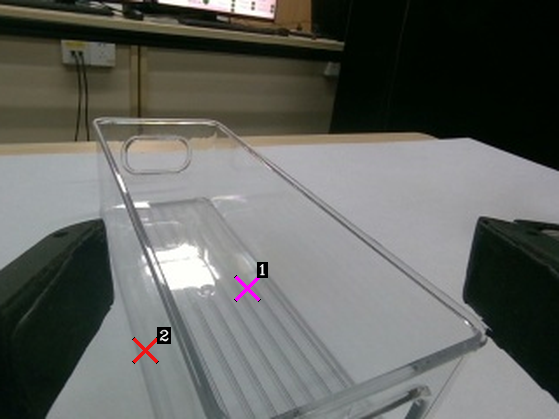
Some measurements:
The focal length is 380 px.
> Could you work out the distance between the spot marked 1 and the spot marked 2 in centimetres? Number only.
7.7
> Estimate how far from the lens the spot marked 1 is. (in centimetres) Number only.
23.8
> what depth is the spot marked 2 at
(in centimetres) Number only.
17.7
